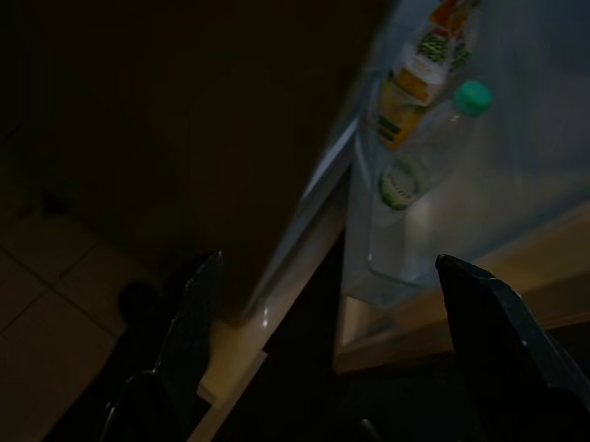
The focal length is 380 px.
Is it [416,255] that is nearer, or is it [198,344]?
[198,344]

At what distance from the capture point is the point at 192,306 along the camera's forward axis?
85 millimetres

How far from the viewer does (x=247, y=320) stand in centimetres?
68.9

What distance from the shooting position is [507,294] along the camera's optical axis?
8.0cm

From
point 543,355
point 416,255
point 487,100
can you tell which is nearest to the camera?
point 543,355

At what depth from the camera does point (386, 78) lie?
40.5 cm

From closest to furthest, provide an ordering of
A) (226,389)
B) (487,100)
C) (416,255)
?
(487,100) < (416,255) < (226,389)

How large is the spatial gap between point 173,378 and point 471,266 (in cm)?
7.7

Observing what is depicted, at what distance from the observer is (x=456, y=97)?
27.7 centimetres

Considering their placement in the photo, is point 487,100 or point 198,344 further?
point 487,100

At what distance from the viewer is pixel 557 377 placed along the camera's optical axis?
6.3cm

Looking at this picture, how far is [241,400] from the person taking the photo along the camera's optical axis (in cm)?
63.4

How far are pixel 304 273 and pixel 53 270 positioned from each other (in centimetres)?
46.1

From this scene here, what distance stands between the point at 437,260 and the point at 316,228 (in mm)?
673

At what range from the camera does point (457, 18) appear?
0.333m

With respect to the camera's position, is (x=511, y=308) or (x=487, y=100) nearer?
(x=511, y=308)

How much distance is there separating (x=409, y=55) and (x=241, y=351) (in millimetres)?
542

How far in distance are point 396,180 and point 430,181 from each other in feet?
0.102

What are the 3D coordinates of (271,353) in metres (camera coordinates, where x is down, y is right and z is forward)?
(0.240, -0.050, 0.677)

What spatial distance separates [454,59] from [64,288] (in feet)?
2.287

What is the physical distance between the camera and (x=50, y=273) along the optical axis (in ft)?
2.171

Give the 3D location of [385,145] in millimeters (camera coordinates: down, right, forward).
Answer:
(-94, 107, 463)

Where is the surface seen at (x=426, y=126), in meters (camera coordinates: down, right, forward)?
(-0.079, 0.106, 0.310)
